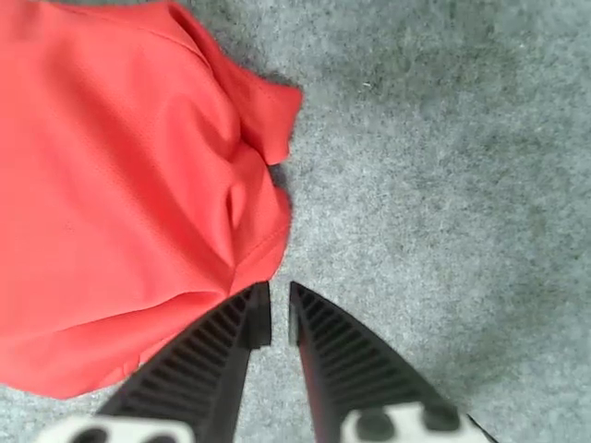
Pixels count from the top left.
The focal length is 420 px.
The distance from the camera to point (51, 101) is 15 centimeters.
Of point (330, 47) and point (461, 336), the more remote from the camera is point (461, 336).
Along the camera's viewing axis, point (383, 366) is 9 centimeters out.
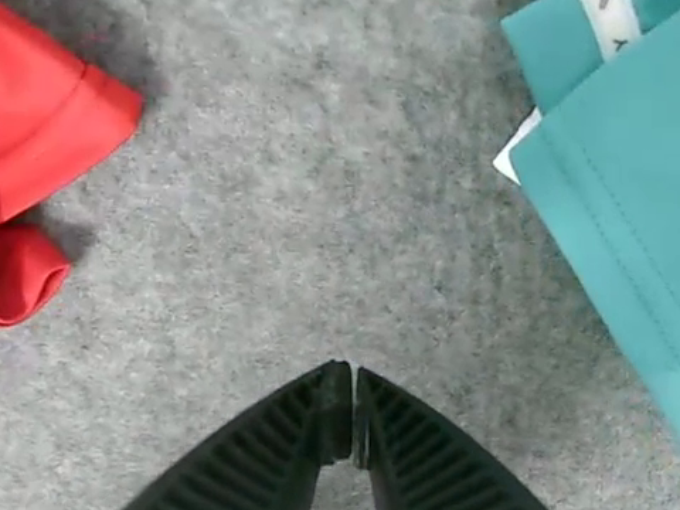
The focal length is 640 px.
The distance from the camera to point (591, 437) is 24 centimeters.
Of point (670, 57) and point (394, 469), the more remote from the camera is point (670, 57).
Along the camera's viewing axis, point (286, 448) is 11 centimeters out.
